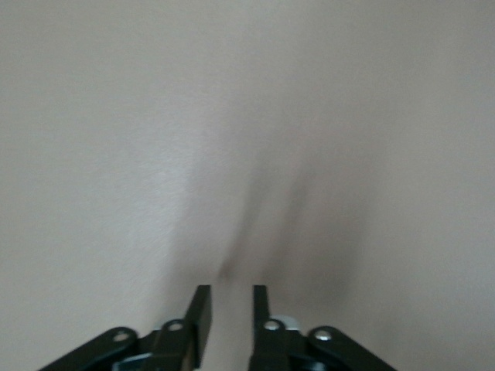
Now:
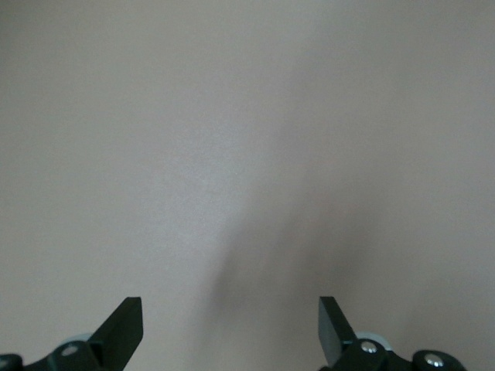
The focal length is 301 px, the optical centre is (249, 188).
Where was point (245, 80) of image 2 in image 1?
[177, 78]
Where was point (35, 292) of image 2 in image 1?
out of view
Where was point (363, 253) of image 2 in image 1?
[368, 320]
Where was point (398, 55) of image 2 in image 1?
[395, 31]
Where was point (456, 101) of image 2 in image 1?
[477, 93]
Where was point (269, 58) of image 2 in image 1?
[211, 43]
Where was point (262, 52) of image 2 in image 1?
[200, 35]
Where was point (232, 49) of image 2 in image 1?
[154, 32]
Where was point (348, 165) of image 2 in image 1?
[337, 194]
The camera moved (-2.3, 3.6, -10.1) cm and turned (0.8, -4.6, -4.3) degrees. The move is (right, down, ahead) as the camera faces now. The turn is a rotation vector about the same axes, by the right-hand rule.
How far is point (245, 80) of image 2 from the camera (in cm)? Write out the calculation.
In image 1: (177, 78)
Lens distortion: small
Without the rotation = (177, 78) rotated by (-0.8, 4.6, 4.3) degrees = (210, 80)
Disparity in x = 210 − 245 = -35 px
Pixels from centre = 210 − 249 = -39 px
Depth = (focal length × move right − pixels from centre × move ahead) ÷ disparity = (301 × (-2.3) − (-39) × (-10.1)) ÷ (-35) = (-692.3 − 393.9) ÷ (-35) = -1086.2 ÷ (-35) = 31.0 cm
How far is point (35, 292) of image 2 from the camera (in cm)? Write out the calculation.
In image 1: out of view, so can't triangulate
Depth by eye ≈ 29.5 cm
